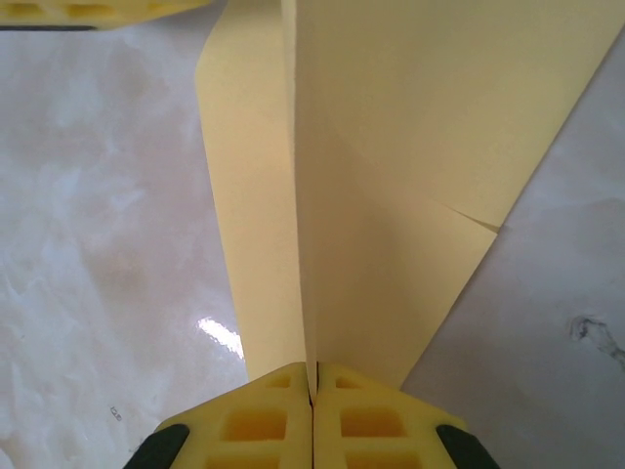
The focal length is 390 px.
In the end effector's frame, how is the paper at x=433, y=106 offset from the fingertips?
It's 28 millimetres right, 61 millimetres up and 26 millimetres forward.
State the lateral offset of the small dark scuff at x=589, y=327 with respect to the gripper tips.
From here, 56 millimetres right.
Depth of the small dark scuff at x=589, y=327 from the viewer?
Close to 78 millimetres.
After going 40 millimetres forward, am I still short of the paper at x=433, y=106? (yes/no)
no
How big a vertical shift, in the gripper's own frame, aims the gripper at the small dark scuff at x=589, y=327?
Should be 22 millimetres up.
